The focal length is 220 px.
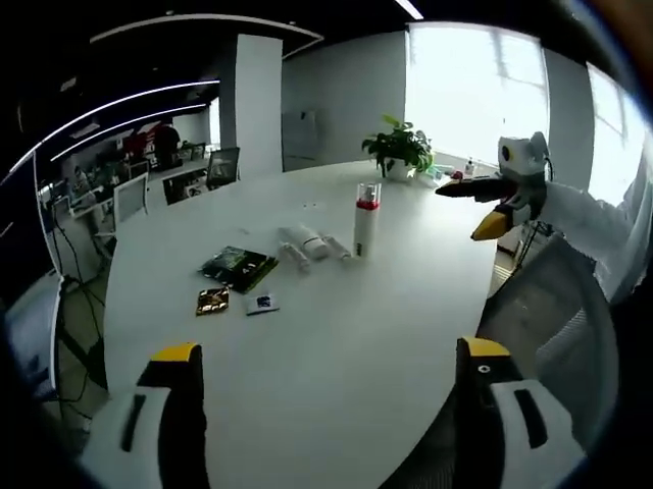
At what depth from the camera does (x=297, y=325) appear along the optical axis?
1.009 ft

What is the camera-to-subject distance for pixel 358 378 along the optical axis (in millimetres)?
232

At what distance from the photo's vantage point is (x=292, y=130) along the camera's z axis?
3369mm

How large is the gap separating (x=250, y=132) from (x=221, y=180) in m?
1.076

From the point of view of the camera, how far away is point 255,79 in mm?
2191

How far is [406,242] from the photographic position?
52.8cm

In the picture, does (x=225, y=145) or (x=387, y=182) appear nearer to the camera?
(x=387, y=182)

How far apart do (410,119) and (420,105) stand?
24.5 cm

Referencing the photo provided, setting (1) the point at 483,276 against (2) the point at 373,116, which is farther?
(2) the point at 373,116

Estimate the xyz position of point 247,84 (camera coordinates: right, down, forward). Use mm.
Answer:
(-1126, -2178, 2148)

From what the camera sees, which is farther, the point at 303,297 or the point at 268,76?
the point at 268,76

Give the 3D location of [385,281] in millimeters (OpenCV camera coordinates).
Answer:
(104, 71, 398)

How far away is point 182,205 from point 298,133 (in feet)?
10.063

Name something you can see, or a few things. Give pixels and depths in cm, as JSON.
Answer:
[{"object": "small white card", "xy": [262, 303], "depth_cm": 34.2}, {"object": "potted plant", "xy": [398, 148], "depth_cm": 100.5}, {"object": "green packet", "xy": [240, 267], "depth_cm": 42.3}, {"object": "gold sachet", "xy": [211, 301], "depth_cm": 33.7}, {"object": "white round table", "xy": [337, 336], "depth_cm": 29.1}, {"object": "white pump bottle", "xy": [365, 220], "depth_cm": 40.9}]

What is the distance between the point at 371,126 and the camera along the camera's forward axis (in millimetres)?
2580

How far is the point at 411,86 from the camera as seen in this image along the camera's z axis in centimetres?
200.8

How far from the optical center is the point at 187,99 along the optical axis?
363.4 cm

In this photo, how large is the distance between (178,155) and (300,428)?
163.19 inches
